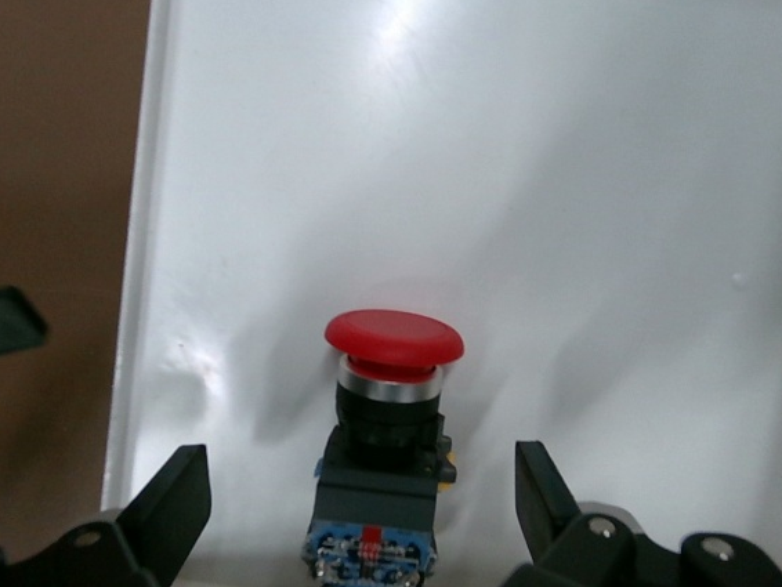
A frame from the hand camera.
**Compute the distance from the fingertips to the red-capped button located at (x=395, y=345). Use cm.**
4.8

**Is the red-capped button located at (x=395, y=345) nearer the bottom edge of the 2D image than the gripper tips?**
no

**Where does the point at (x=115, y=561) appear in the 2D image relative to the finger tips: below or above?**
below

